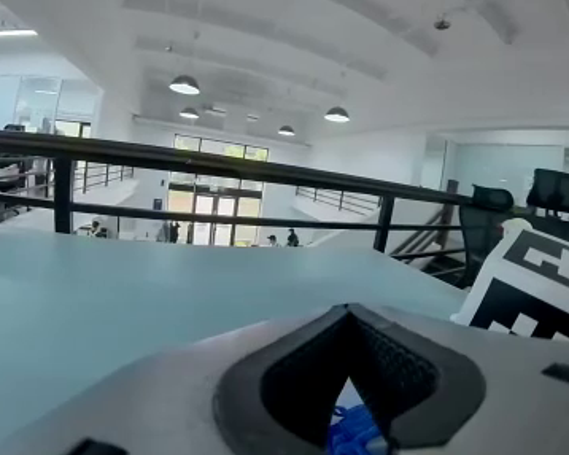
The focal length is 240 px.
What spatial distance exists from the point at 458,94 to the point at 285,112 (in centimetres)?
473.3

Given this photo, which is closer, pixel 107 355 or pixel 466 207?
pixel 107 355

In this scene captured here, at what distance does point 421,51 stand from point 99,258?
5433 mm

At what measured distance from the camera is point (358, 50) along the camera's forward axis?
4.008 metres

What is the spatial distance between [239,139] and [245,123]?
0.516 m

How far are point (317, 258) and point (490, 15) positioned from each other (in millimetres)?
4292

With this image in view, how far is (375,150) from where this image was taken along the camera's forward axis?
5433mm

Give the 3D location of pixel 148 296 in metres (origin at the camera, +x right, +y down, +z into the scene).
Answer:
(-0.237, 0.126, 0.391)

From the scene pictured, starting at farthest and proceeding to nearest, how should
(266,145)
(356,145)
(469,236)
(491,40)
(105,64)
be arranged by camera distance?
1. (266,145)
2. (356,145)
3. (105,64)
4. (491,40)
5. (469,236)

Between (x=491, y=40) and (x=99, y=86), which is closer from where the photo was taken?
(x=491, y=40)

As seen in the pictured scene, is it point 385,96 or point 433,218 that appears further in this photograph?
point 385,96

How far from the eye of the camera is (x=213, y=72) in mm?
5323

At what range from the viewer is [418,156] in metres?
4.530

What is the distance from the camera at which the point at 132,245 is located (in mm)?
582

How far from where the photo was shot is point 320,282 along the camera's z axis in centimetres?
57.2

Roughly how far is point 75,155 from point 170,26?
196.30 inches

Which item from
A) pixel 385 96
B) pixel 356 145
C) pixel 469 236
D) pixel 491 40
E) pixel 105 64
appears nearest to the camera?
pixel 469 236

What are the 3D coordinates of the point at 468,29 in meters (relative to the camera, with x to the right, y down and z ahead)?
(3.080, -3.182, 2.502)

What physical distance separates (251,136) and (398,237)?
5.243 m

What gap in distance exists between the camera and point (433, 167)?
524.2 centimetres

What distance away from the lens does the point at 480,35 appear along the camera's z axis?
8.247 ft

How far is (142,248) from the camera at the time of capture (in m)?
0.576

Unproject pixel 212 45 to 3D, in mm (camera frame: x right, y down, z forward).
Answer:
(-1656, -3956, 4242)
